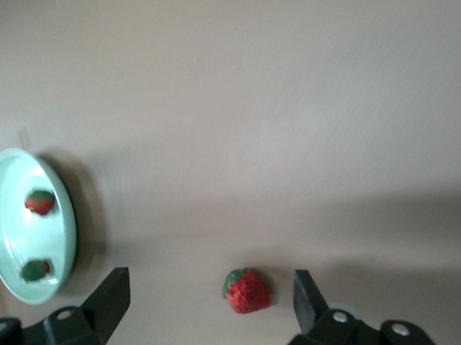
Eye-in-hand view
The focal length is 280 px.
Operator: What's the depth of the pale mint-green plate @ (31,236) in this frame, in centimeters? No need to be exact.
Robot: 39 cm
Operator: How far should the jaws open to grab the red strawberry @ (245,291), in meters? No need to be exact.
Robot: 0.03 m
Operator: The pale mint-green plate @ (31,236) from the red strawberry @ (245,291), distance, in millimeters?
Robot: 336 mm
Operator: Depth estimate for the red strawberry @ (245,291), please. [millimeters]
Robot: 219 mm
